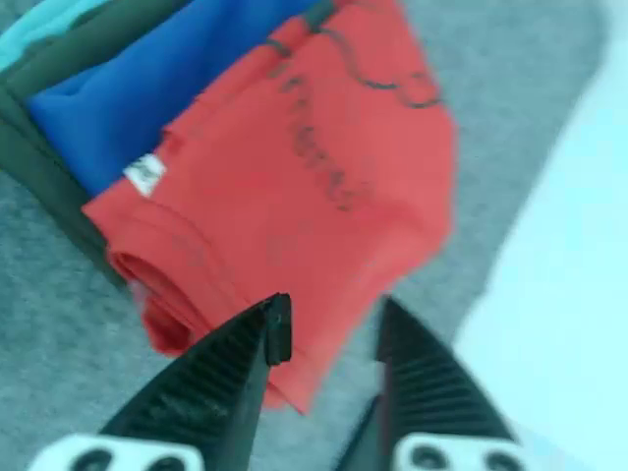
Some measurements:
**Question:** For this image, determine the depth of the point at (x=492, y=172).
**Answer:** 398 mm

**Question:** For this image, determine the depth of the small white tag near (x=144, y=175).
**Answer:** 147 mm

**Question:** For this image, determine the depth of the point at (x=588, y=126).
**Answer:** 459 mm

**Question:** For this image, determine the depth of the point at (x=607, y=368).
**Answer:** 384 mm

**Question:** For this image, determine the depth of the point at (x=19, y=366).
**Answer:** 198 mm

